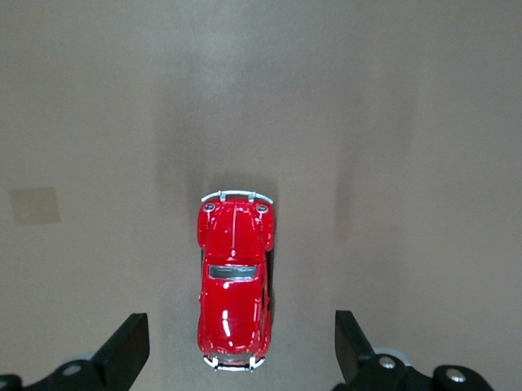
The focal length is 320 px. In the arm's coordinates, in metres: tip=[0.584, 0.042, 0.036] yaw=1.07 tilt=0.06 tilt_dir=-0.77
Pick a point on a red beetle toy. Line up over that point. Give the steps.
Red beetle toy: pixel (233, 280)
Where the gripper would land: (244, 309)
Offset right in the image: about -0.006 m
Offset up in the image: about 0.017 m
Image right, in the arm's axes = (cos(yaw), sin(yaw)) = (cos(1.07), sin(1.07)) = (0.480, 0.877)
Image up, in the arm's axes = (-sin(yaw), cos(yaw)) = (-0.877, 0.480)
Move = offset right * image right + offset up * image up = -0.006 * (0.480, 0.877) + 0.017 * (-0.877, 0.480) = (-0.018, 0.003) m
Target = tip + move = (0.584, 0.042) + (-0.018, 0.003) = (0.566, 0.045) m
Distance to move = sqrt((-0.018)^2 + 0.003^2) = 0.018 m
Lined up before the move (within 0.02 m)? 0.018 < 0.02, so yes
